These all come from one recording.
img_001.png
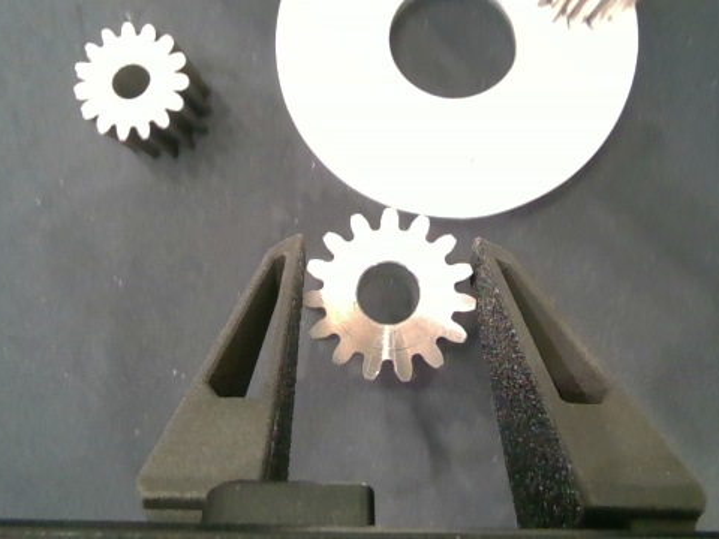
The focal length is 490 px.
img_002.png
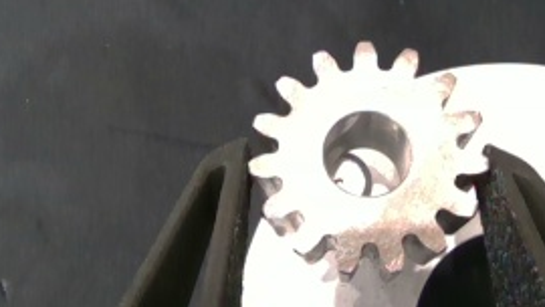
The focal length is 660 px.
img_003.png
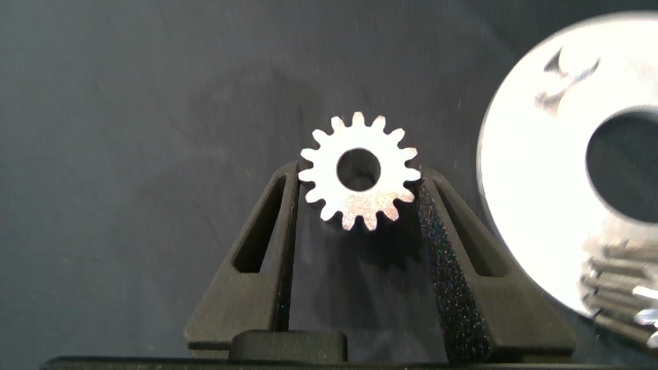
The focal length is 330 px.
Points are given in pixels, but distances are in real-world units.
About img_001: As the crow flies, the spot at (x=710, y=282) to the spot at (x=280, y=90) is 18.3 centimetres.
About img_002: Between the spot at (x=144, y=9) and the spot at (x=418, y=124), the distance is 10.9 centimetres.
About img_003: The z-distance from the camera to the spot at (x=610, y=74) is 14.8 centimetres.
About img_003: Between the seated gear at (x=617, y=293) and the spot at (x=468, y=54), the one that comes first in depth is the seated gear at (x=617, y=293).
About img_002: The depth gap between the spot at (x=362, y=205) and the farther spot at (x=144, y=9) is 8.5 centimetres.
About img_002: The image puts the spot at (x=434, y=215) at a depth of 10.6 centimetres.
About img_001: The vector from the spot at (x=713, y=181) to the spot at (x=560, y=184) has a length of 5.9 centimetres.
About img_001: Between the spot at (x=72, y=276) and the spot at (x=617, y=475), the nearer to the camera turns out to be the spot at (x=617, y=475).
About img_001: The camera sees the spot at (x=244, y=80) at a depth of 19.5 centimetres.
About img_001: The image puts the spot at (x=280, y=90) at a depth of 19.4 centimetres.
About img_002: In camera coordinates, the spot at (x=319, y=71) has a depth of 11.4 centimetres.
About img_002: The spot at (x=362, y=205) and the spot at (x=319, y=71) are 2.4 centimetres apart.
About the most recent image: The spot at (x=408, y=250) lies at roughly 15.1 centimetres from the camera.
